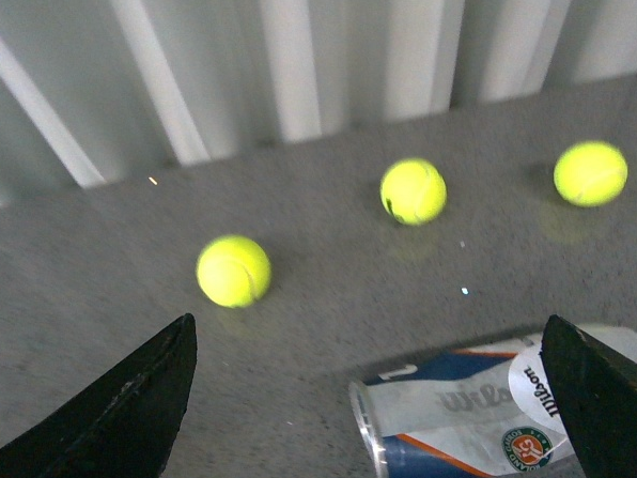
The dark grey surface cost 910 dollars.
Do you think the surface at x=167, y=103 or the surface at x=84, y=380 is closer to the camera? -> The surface at x=84, y=380.
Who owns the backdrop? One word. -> Unknown
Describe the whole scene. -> Three yellow-green tennis balls sit apart on a dark grey surface in front of a pale, pleated backdrop. A silver and blue Wilson can lies on its side at the lower right. Two black gripper fingers reach in from the bottom corners.
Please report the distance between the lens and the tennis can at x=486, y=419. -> 28.0 centimetres.
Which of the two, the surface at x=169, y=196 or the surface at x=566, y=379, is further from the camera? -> The surface at x=169, y=196.
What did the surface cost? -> The surface cost 910 dollars.
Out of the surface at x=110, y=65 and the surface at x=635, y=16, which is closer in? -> The surface at x=110, y=65.
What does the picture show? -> It shows three tennis balls and a Wilson can on a dark grey surface, with black gripper fingers at the edges.
